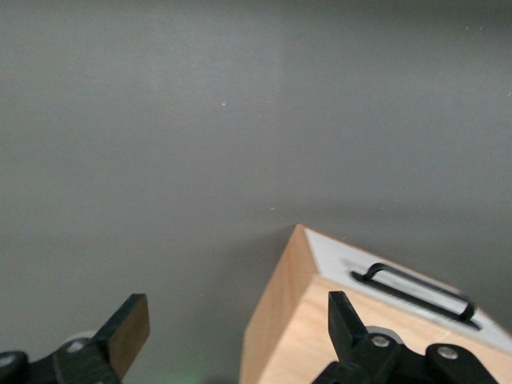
Which way is the handle near [462, 318] from the fingertips, left or right, and how far?

306mm right

How much farther forward along the gripper's axis is the handle near [462, 318] than the fingertips?

271mm

